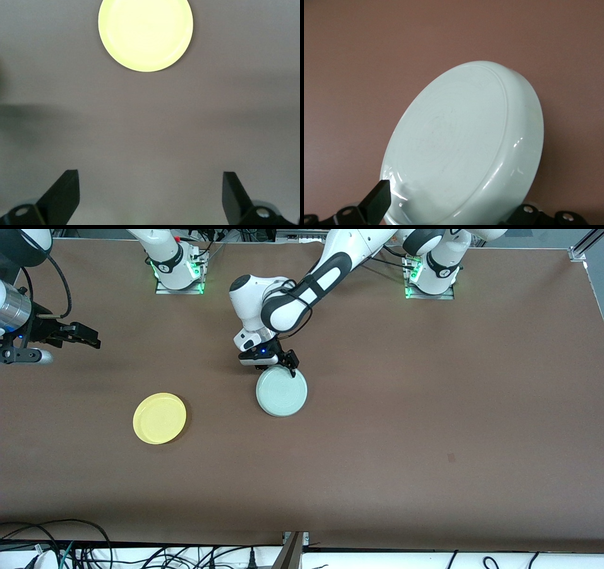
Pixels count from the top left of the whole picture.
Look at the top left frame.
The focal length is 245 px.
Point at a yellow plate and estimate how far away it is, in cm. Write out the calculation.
Pixel: (145, 22)
Edges: (98, 22), (193, 22)
Span in the image = 193 - 98 = 95 px
Real span ~ 18.7 cm
Distance = focal length * real span / span in the image = 245 * 18.7 / 95 = 48.2 cm
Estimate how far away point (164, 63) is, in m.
0.505
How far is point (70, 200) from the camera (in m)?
0.138
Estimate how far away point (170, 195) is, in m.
0.580
